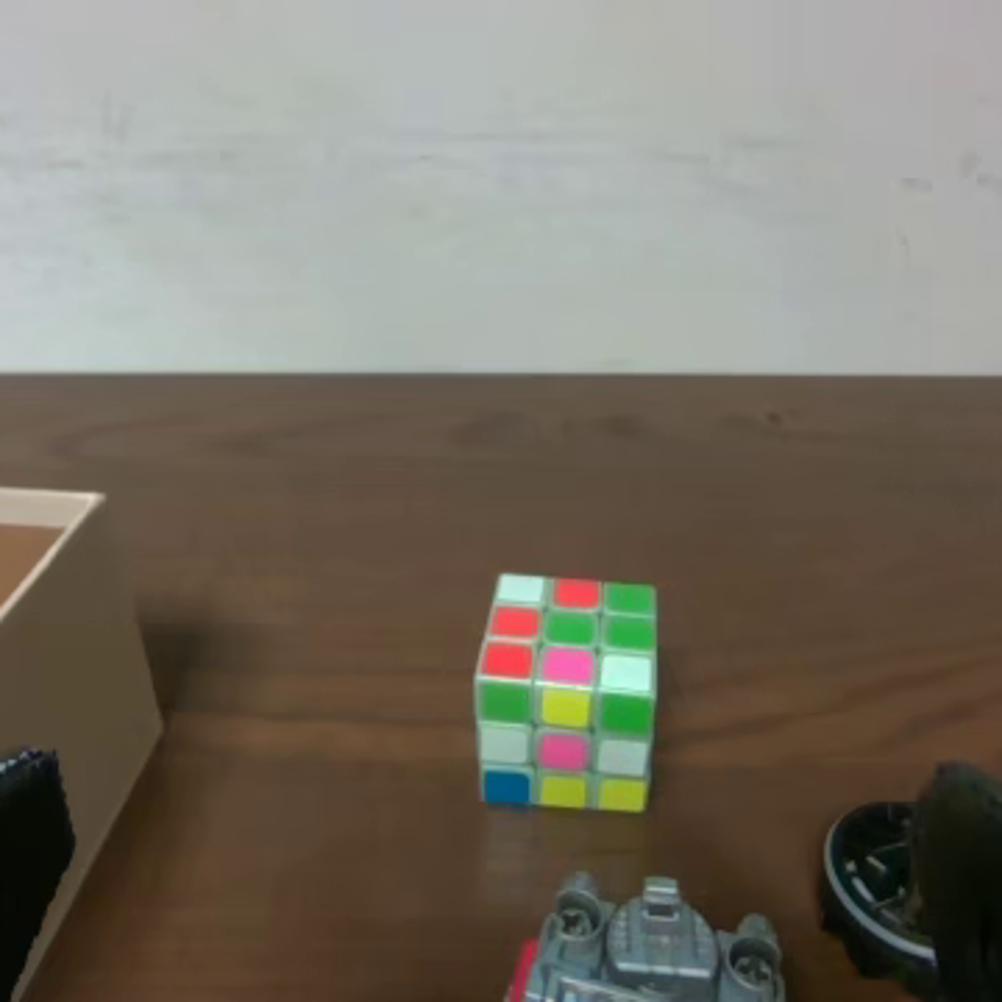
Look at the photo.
Q1. Please work out how wide the cube at column 571, row 644 is. Measure in meters.
A1. 0.053

Q2. Give the depth of the cube at column 571, row 644 relative to the camera. Measure in meters.
A2. 0.286

